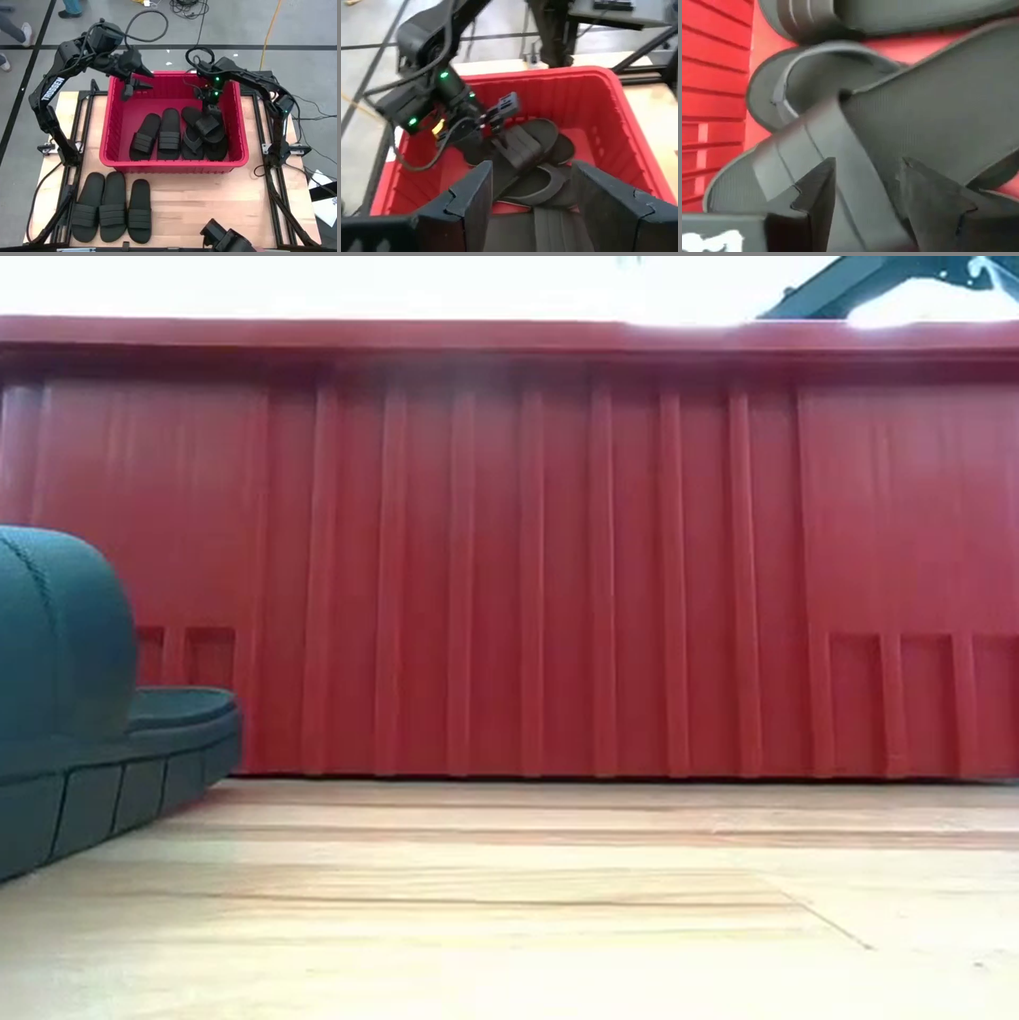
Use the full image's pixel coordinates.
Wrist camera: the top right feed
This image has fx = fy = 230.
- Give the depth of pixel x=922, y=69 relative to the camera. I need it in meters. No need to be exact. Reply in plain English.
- Pixel x=922, y=69 is at a depth of 0.16 m.
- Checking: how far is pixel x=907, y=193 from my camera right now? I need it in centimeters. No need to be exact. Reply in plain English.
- Along the camera's viewing axis, pixel x=907, y=193 is 9 cm out.
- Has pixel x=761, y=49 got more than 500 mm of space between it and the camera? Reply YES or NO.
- NO
